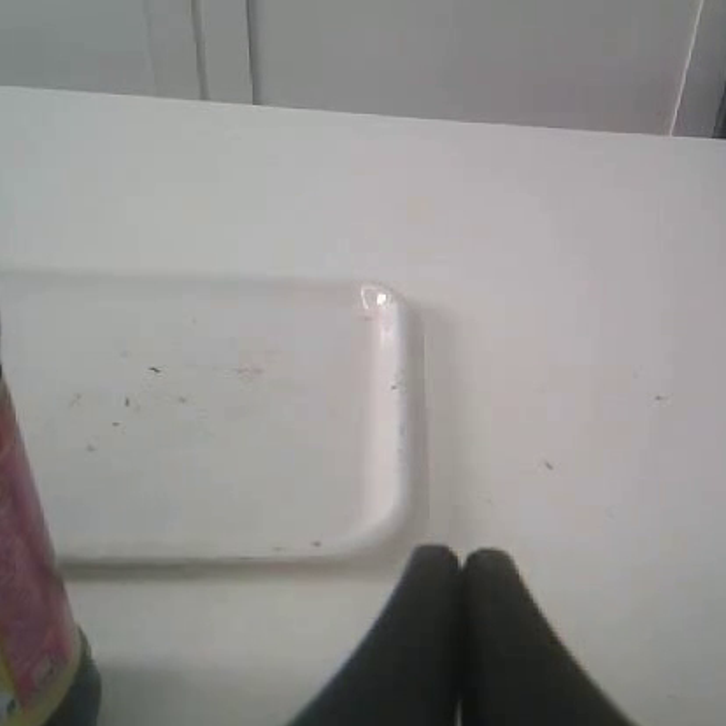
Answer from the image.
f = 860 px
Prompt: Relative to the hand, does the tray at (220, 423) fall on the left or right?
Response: Left.

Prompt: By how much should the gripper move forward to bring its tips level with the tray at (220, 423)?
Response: 0.247 meters.

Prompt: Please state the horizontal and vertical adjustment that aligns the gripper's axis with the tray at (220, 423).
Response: Left by 0.101 meters / down by 0.075 meters.

